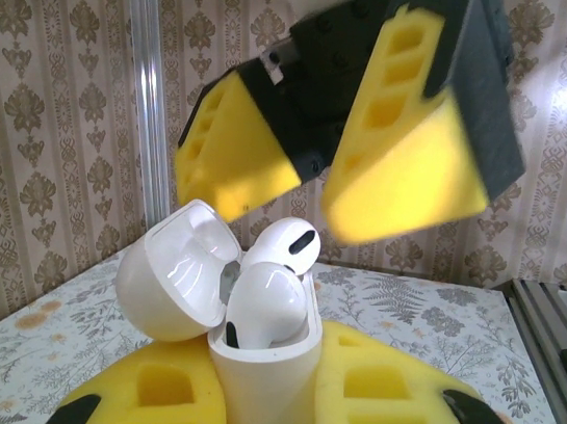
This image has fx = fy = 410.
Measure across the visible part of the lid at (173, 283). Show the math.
Real size ~ 2.8 cm
Edges: (126, 316), (236, 241)
Size in pixels = sqrt((236 - 126)**2 + (316 - 241)**2) = 133 px
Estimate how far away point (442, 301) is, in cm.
64.1
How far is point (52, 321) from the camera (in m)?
0.582
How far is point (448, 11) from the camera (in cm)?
10.1
